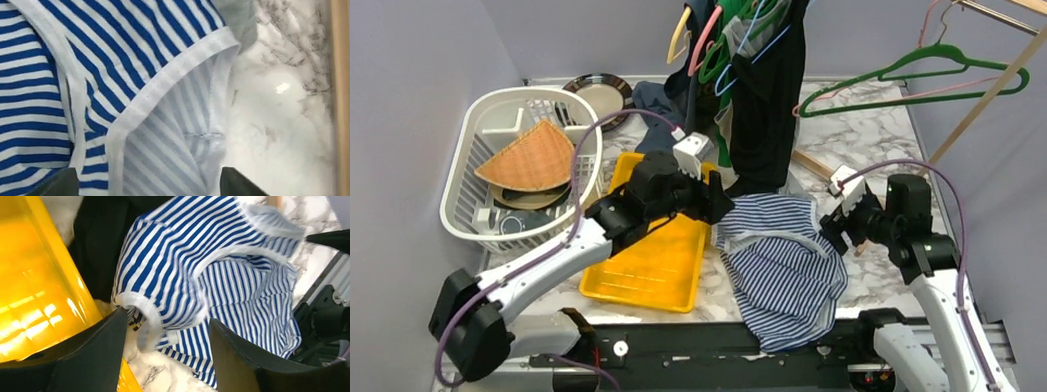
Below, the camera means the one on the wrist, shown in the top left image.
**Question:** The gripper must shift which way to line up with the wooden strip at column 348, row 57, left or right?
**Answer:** right

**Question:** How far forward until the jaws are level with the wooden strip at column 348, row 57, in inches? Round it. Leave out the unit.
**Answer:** 6

